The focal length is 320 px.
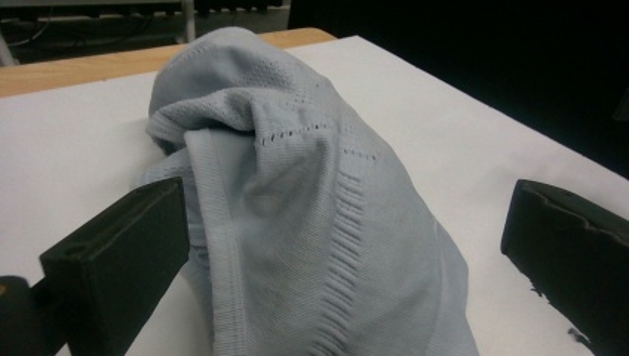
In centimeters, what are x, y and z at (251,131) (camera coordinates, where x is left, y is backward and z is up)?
(3.2, -16.5, 2.4)

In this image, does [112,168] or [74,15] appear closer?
[112,168]

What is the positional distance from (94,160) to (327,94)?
7.40 inches

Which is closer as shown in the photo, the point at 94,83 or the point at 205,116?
the point at 205,116

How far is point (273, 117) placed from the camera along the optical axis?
0.139 metres

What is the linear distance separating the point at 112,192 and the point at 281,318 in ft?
0.539

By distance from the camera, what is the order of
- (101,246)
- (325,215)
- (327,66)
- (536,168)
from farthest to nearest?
(327,66) → (536,168) → (325,215) → (101,246)

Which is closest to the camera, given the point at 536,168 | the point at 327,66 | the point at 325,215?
the point at 325,215

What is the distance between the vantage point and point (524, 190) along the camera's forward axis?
0.075 m

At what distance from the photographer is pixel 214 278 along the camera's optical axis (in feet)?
0.462

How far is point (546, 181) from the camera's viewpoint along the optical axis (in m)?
0.341

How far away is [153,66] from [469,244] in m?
0.397

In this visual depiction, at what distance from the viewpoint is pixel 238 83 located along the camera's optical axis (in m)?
0.186

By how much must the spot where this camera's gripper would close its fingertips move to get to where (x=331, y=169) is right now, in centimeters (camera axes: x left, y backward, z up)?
(0.2, -2.2, 1.1)

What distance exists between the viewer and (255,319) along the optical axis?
0.442 feet

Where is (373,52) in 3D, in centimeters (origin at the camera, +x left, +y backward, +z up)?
(-9.3, -50.9, 19.9)

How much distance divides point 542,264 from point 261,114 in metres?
0.110

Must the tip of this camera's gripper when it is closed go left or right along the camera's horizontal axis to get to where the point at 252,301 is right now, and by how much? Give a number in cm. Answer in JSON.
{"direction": "left", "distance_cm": 3.6}

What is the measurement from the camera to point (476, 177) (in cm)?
32.2

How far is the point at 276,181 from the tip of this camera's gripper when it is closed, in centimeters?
4.0

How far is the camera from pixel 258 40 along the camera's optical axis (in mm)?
209

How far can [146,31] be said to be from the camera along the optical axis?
5.858 ft

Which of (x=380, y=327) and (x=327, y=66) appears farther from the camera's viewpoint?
(x=327, y=66)

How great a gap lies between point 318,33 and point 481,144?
362 millimetres

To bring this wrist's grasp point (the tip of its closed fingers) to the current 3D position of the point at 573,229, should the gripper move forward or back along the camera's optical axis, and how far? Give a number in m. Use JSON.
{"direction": "back", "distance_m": 0.050}

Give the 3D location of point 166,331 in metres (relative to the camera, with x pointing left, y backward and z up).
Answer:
(0.077, -0.168, -0.080)

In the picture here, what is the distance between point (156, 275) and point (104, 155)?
0.725 ft
